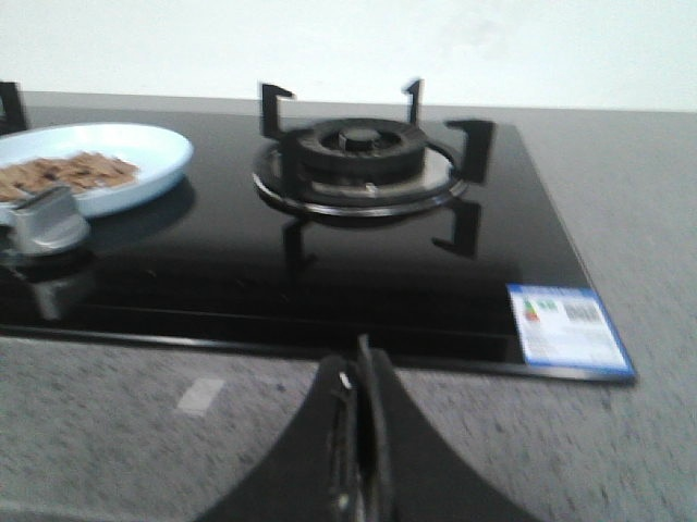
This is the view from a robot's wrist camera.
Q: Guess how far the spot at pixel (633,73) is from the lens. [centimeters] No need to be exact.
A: Maybe 65 cm.
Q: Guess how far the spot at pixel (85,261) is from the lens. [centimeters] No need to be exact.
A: Maybe 32 cm.
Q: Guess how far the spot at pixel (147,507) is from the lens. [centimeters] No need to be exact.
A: Maybe 19 cm.
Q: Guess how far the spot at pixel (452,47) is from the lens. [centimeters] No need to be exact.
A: Maybe 66 cm.
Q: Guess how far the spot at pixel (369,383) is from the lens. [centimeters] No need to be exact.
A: Maybe 10 cm.
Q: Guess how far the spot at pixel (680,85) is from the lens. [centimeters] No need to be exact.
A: Maybe 65 cm.
